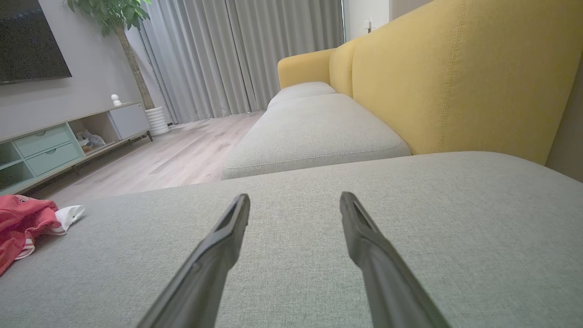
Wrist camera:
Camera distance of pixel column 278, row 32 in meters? 3.19 metres.
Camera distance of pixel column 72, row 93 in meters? 2.24 metres.
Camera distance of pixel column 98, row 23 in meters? 2.56 metres.
